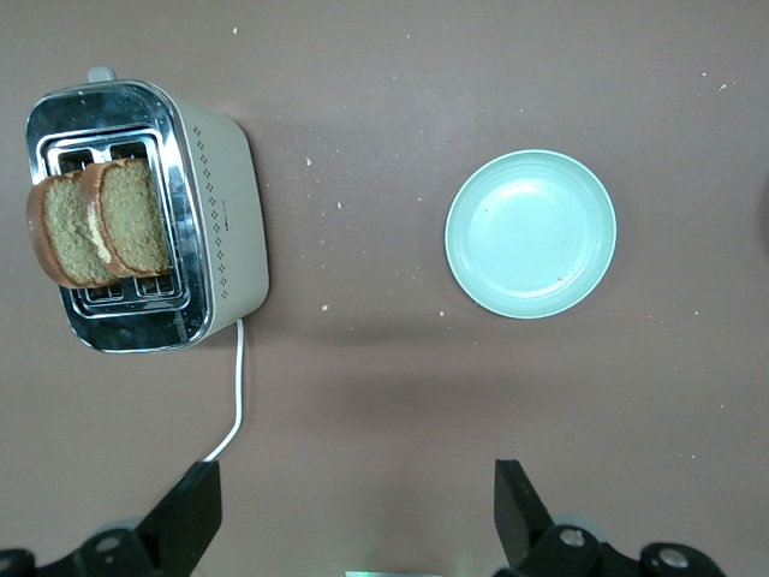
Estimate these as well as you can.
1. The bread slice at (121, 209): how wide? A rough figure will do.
2 in
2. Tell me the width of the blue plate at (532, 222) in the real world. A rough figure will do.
8 in
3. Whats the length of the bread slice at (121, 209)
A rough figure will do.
4 in
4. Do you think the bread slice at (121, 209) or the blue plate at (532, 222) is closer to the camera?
the bread slice
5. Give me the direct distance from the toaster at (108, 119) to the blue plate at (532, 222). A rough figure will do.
18 in
